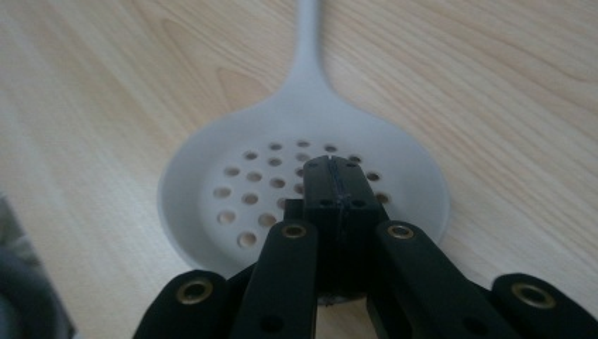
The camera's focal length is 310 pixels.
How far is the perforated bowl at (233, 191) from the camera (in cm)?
13.8
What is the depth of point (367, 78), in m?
0.169
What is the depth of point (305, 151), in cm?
14.6
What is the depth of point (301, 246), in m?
0.068
